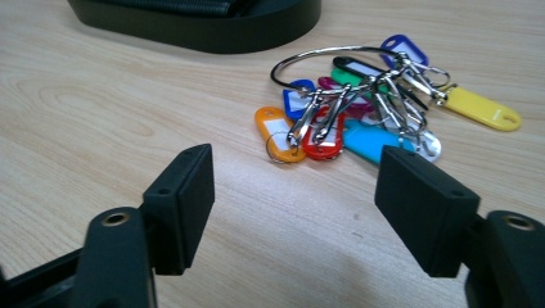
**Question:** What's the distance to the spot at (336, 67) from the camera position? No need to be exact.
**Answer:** 21 cm

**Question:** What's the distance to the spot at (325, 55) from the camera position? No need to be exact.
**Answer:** 22 cm

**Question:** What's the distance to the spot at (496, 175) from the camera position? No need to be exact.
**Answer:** 14 cm

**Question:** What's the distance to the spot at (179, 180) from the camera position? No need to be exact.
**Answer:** 7 cm

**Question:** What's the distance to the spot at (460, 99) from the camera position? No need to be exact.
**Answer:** 17 cm

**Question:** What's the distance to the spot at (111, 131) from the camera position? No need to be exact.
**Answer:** 19 cm

